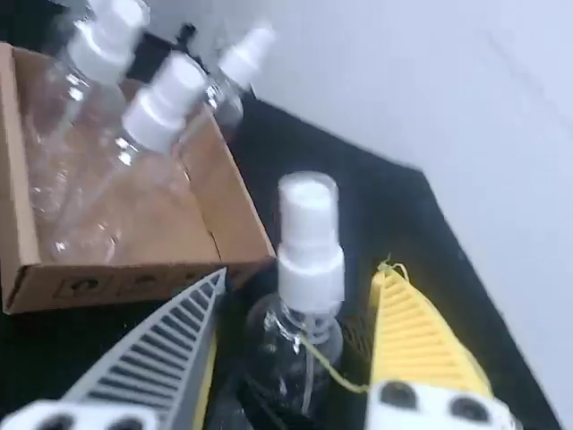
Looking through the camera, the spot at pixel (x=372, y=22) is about 939 mm away.
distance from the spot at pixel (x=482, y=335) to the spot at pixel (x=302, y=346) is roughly 482 mm
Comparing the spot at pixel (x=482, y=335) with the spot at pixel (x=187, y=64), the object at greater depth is the spot at pixel (x=482, y=335).
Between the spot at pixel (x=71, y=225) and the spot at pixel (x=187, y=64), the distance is 145 mm.
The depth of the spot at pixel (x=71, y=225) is 261 mm.
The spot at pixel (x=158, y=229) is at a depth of 304 mm.
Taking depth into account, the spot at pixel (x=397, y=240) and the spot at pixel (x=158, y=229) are 347 mm apart.
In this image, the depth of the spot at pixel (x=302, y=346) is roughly 146 mm.
